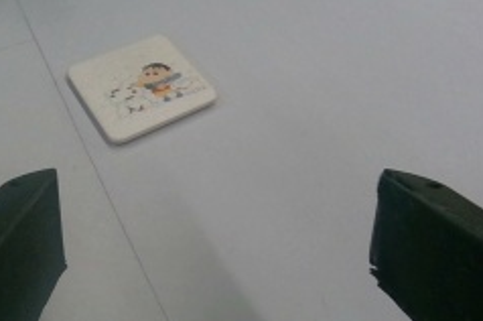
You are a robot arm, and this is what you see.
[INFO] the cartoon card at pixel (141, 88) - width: 2.2in
